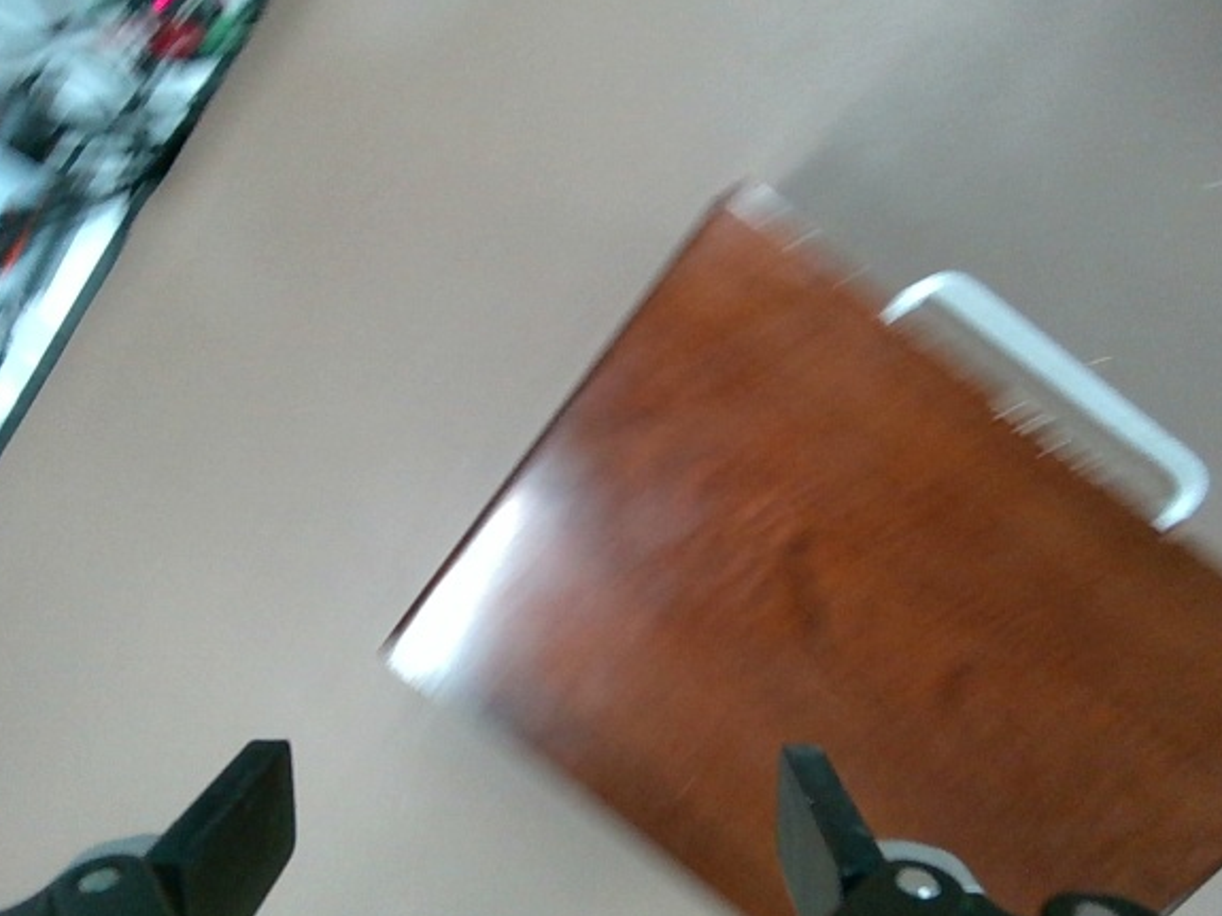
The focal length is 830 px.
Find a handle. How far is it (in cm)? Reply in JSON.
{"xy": [1059, 385], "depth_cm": 37.7}
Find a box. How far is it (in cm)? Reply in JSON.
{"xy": [836, 615], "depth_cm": 35.5}
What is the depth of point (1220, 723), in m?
0.339
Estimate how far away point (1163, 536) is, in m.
0.330
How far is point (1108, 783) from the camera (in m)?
0.349
